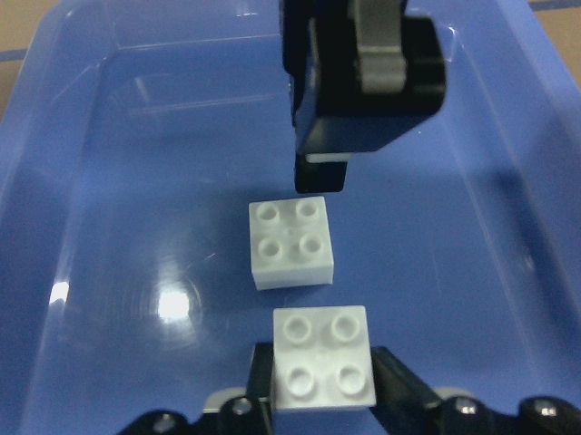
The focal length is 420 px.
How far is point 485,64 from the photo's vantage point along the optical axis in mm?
231

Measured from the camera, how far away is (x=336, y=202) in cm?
19.9

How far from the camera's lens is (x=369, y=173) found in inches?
8.12

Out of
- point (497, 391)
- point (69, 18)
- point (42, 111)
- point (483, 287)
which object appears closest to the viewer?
point (497, 391)

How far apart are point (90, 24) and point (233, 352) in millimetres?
206

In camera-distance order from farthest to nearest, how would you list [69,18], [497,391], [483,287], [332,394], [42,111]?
[69,18] → [42,111] → [483,287] → [497,391] → [332,394]

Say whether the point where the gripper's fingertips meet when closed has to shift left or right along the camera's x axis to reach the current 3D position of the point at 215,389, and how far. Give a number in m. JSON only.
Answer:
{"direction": "left", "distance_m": 0.041}

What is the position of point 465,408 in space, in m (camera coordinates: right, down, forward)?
(0.042, 0.047, 0.103)

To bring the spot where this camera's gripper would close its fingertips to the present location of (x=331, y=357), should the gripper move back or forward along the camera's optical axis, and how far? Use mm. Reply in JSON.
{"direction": "back", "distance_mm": 22}

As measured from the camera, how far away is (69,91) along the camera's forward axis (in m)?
0.226

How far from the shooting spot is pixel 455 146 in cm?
21.3

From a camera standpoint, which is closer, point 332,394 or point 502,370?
point 332,394

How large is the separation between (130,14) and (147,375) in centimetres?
20.4

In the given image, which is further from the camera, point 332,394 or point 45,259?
point 45,259

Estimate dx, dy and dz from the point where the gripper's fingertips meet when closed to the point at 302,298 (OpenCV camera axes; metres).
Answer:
(-0.007, -0.024, 0.015)

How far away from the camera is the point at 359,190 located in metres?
0.201

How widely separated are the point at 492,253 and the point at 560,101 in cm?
7.5

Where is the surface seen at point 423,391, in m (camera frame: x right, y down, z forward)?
(0.037, 0.049, 0.118)

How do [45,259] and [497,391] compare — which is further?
[45,259]

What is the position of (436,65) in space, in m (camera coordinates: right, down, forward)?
(0.028, -0.030, 0.084)

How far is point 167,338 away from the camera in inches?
6.69

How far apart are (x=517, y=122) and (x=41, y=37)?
251 mm

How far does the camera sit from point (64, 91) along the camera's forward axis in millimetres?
223

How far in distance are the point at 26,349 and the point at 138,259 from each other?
5.4 cm

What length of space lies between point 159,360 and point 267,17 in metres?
0.202

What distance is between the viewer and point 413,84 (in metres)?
0.084

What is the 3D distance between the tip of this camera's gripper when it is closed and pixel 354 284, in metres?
0.037
